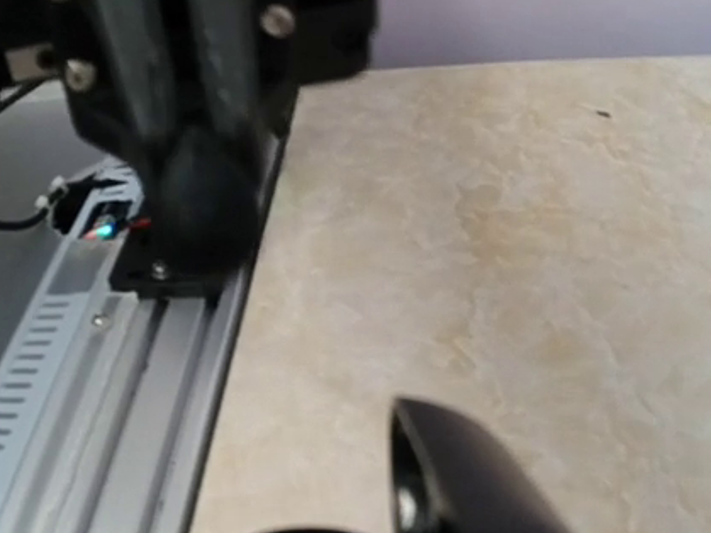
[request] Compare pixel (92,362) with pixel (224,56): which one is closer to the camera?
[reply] The nearer one is pixel (224,56).
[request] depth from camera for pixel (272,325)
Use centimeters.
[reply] Maybe 46.5 centimeters.
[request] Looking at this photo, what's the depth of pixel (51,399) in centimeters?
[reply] Estimated at 43.2 centimeters.
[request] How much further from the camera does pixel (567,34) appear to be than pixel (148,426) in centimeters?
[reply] That's about 29.7 centimeters.
